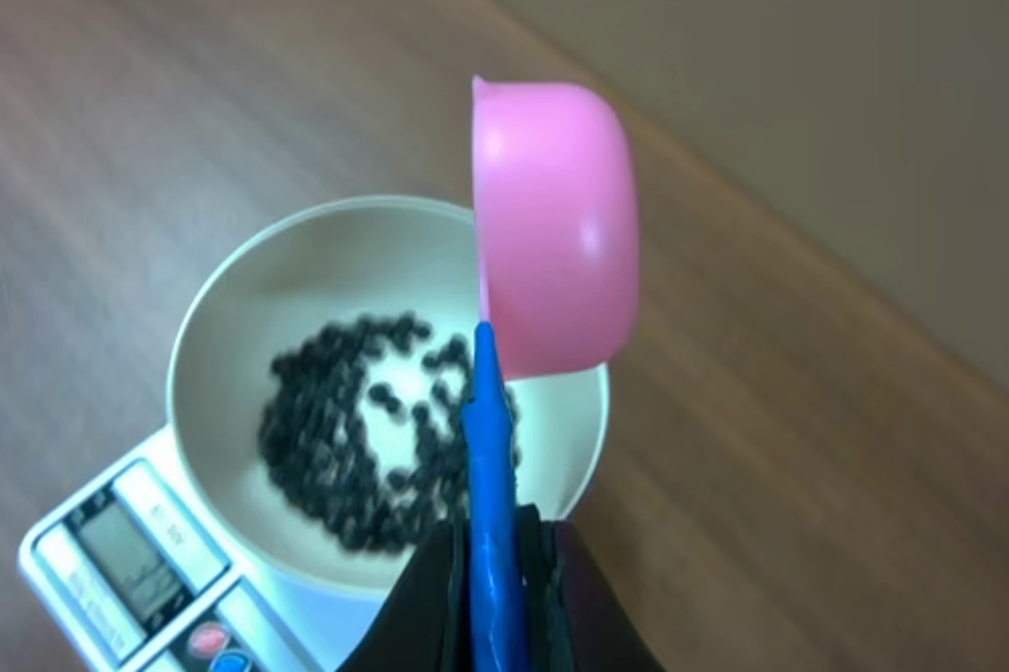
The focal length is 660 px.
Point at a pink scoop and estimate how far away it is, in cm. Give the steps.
Position in the image: (557, 235)
Endpoints: (478, 229), (637, 222)
Apparent size = sqrt((637 - 478)^2 + (229 - 222)^2) = 159 px
True size ≈ 3.2 cm
Depth = focal length * true size / apparent size = 660 * 3.2 / 159 = 13.3 cm
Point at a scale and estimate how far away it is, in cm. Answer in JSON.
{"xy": [172, 608], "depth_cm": 27.1}
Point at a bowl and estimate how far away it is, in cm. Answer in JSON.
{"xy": [374, 253], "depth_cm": 31.0}
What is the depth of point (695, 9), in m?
0.44
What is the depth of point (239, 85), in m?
0.45
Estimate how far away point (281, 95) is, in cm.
45.3
